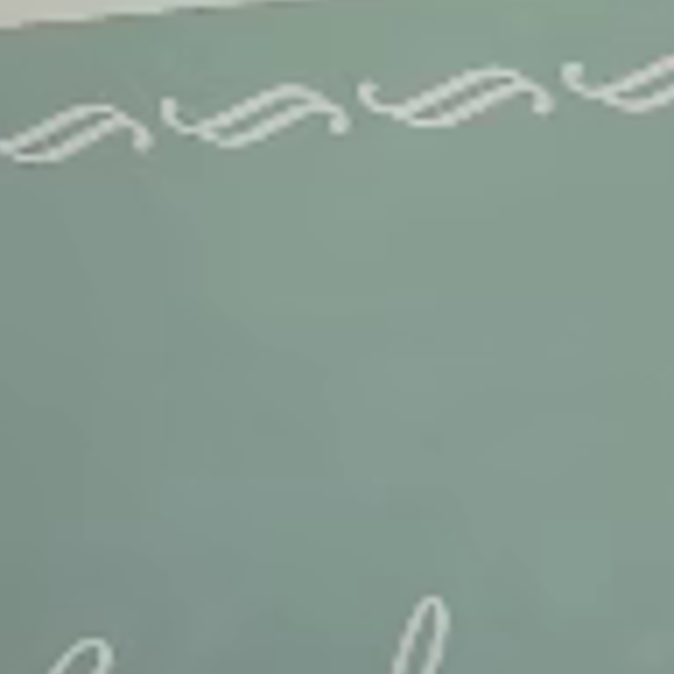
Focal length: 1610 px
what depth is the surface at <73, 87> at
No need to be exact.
0.30 m
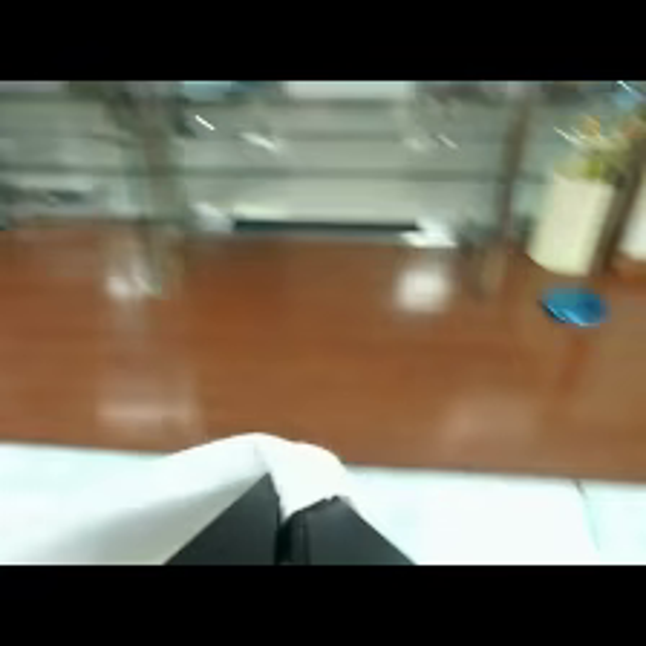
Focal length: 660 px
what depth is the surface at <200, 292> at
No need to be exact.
1.05 m
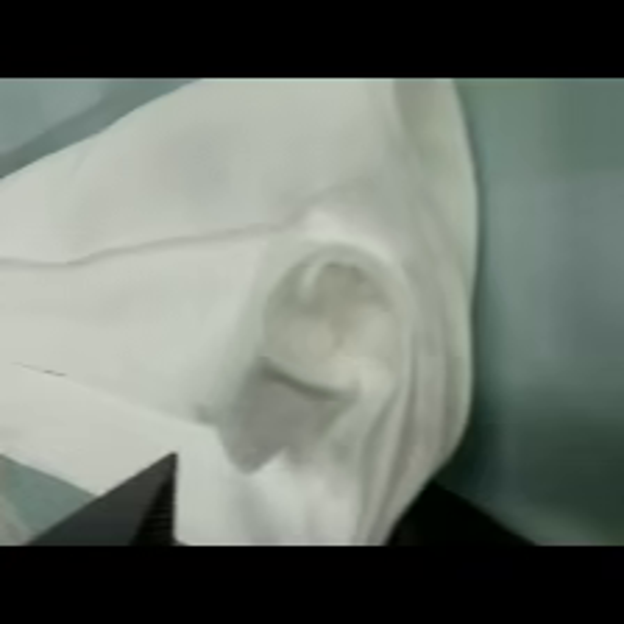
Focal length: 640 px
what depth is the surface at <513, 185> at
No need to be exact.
0.12 m
